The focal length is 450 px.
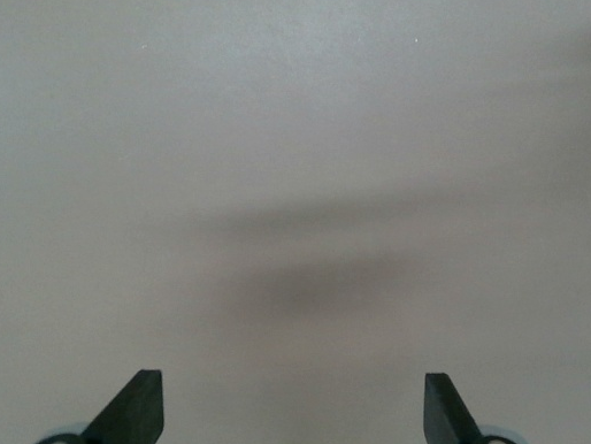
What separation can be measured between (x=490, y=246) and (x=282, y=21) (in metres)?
0.327

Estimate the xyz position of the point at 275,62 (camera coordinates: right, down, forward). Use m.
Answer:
(-0.020, -0.160, 0.447)

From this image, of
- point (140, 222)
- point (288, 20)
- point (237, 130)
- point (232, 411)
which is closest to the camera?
point (288, 20)

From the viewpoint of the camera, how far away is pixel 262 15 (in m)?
0.435

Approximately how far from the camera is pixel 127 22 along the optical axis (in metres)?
0.444

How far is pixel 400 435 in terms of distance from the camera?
0.562m

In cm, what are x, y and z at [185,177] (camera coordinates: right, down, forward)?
(-11.7, -4.8, 48.5)

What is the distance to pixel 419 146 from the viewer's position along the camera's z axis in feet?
1.514

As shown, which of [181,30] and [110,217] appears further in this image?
[110,217]

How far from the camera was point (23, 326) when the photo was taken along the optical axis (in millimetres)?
545

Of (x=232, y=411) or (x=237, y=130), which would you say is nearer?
(x=237, y=130)

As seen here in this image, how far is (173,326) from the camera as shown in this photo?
1.755ft

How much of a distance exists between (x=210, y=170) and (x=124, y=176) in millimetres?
93

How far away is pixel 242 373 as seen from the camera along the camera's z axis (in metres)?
0.548

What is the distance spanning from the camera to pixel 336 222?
48.9cm

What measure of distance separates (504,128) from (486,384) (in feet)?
1.018

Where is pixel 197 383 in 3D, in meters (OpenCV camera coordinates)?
(-0.119, 0.197, 0.555)

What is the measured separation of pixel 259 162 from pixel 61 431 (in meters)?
0.431

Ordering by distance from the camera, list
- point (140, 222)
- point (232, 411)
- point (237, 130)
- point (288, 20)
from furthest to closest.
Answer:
1. point (232, 411)
2. point (140, 222)
3. point (237, 130)
4. point (288, 20)

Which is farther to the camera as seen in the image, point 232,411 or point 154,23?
point 232,411

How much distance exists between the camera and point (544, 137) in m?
0.451

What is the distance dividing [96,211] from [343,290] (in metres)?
0.288

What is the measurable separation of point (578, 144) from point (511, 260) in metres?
0.144
